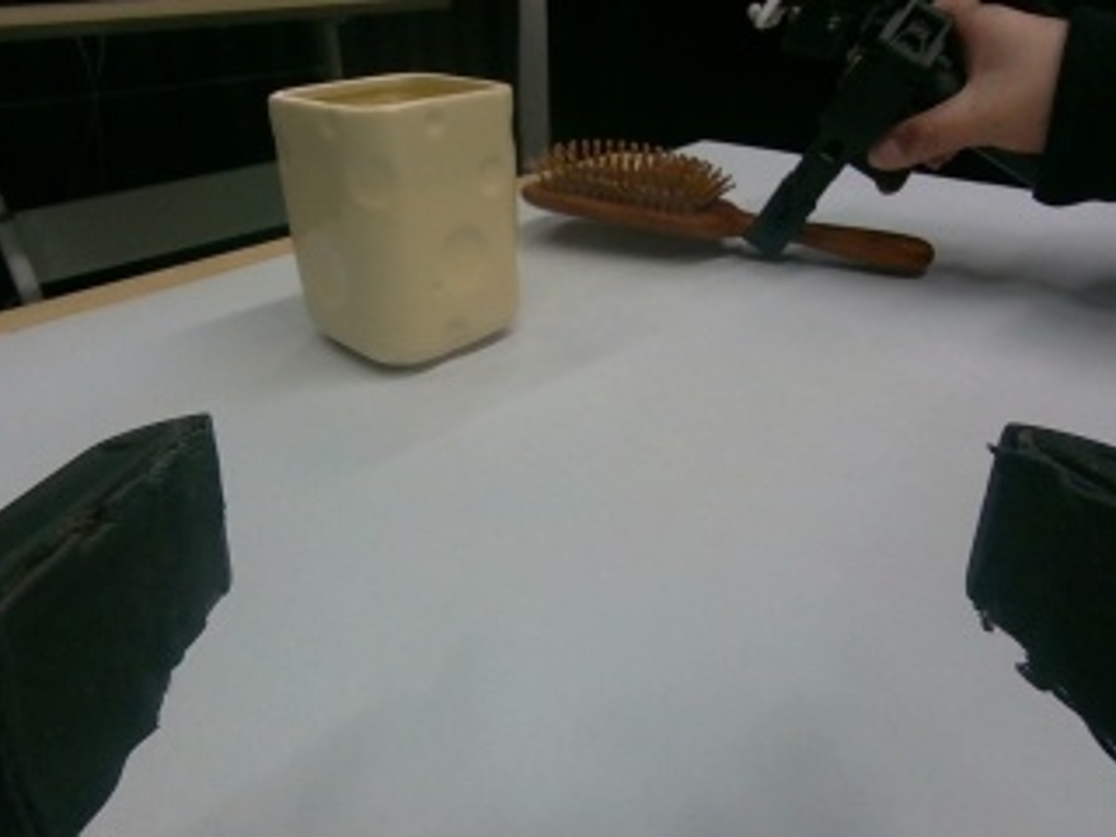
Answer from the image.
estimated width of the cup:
9.8cm
